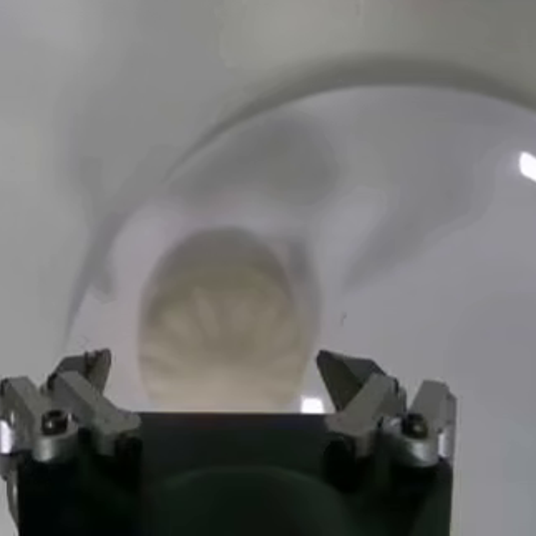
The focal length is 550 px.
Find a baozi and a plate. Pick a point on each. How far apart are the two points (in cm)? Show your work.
Baozi: pixel (221, 326), depth ≈ 25.1 cm
Plate: pixel (516, 307), depth ≈ 26.6 cm
Offset across the image ≈ 14.5 cm
Depth offset = 26.6 - 25.1 = 1.5 cm
Straight-line distance = sqrt(offset across the image^2 + depth offset^2) = sqrt(14.5^2 + 1.5^2) = 14.6 cm
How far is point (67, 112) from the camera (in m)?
0.29
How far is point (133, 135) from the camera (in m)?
0.29
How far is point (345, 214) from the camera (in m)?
0.27
